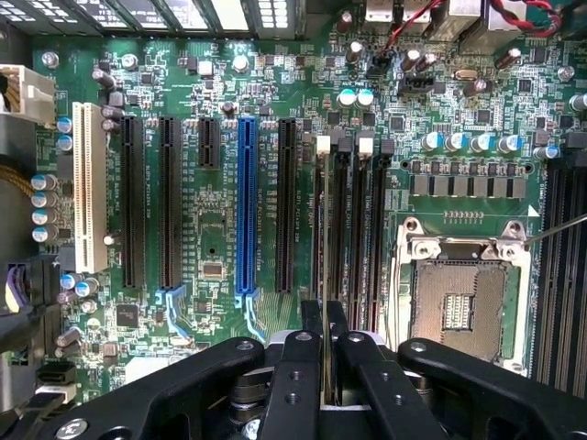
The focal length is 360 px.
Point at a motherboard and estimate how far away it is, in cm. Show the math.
Location: (241, 181)
Endpoints: (39, 219), (545, 189)
Apparent size = √((545 − 39)² + (219 − 189)²) = 507 px
True size ≈ 26.9 cm
Distance from the camera = focal length × true size / apparent size = 360 × 26.9 / 507 = 19.1 cm
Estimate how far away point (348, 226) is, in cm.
19.3
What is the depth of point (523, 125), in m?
0.19
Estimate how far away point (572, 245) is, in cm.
19.4
